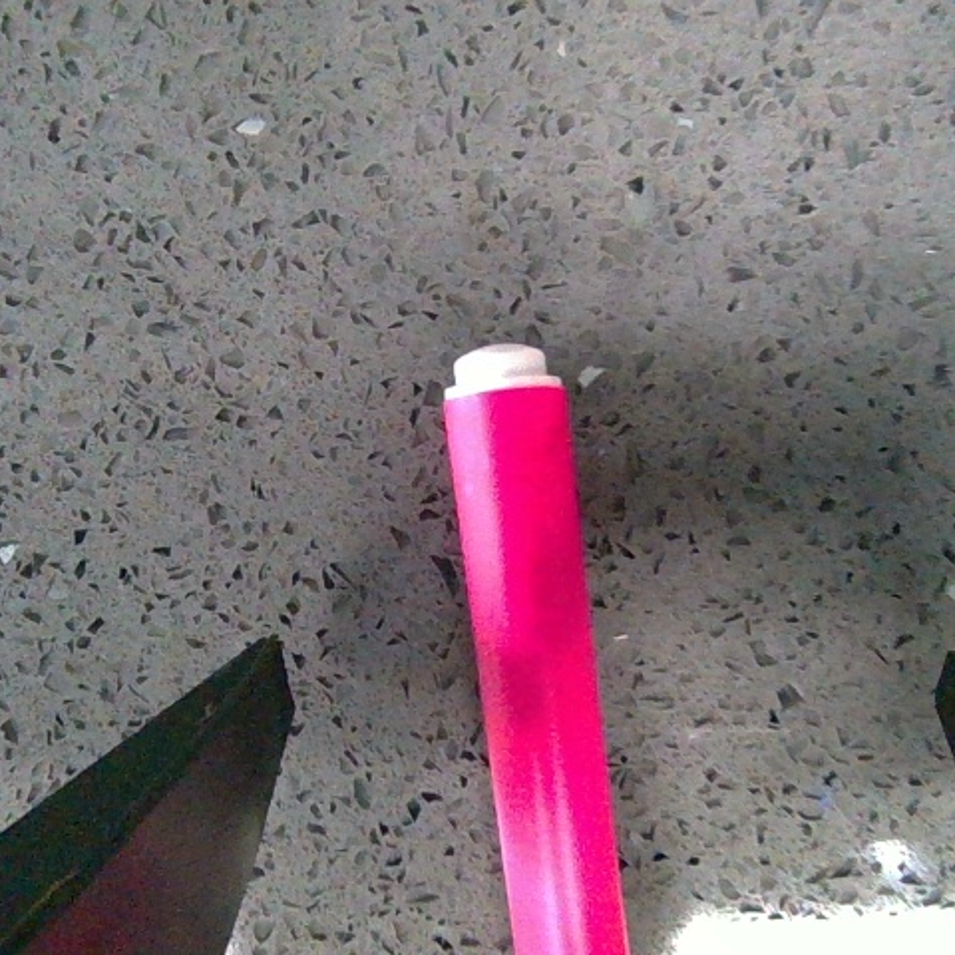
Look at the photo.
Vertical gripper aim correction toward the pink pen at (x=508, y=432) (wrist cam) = Up
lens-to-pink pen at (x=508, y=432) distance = 9.4 centimetres
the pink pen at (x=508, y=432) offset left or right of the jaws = 1.1 centimetres to the left
